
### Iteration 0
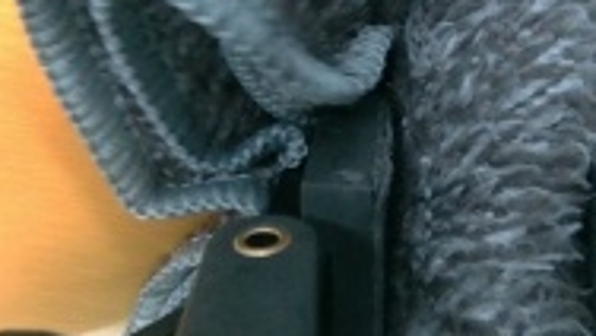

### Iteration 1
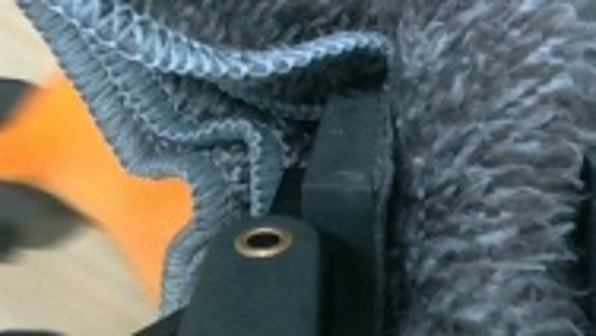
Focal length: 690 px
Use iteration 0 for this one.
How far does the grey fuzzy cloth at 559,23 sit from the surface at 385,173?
Approximately 1.1 in
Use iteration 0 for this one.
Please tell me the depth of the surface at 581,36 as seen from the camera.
Approximately 3.0 in
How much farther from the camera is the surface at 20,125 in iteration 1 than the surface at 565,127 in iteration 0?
3.3 in
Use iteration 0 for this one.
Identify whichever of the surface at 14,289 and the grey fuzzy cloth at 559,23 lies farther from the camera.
The surface at 14,289
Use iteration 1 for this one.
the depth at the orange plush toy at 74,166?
Approximately 5.8 in
